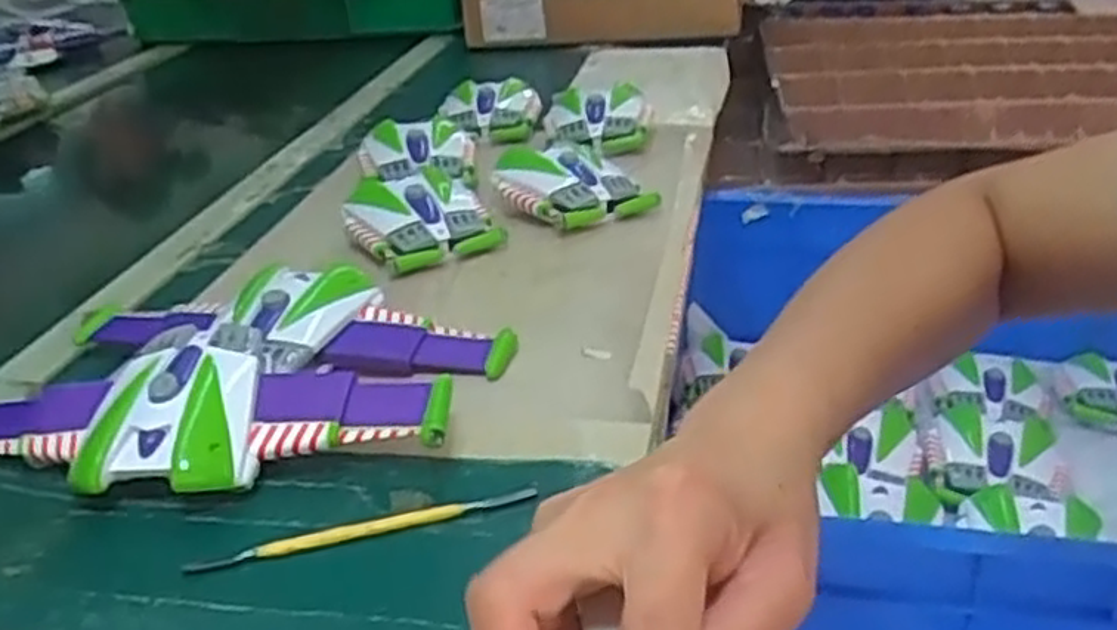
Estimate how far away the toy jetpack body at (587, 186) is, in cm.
81.1
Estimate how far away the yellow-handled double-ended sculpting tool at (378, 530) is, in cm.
48.4
